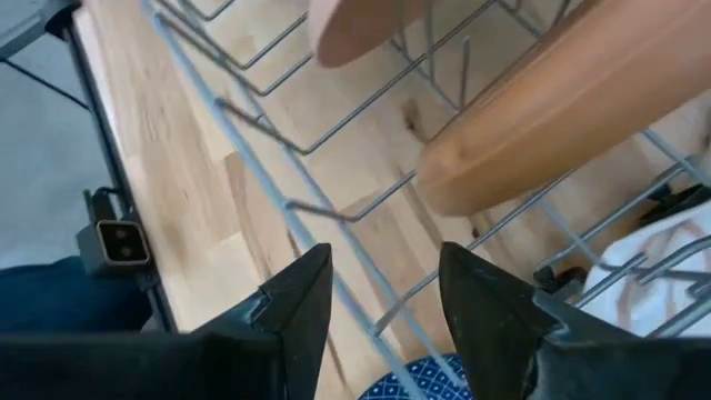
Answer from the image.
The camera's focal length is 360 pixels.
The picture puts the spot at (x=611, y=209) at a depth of 26.1 centimeters.
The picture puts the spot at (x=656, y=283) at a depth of 21.9 centimeters.
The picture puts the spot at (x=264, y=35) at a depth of 36.0 centimeters.
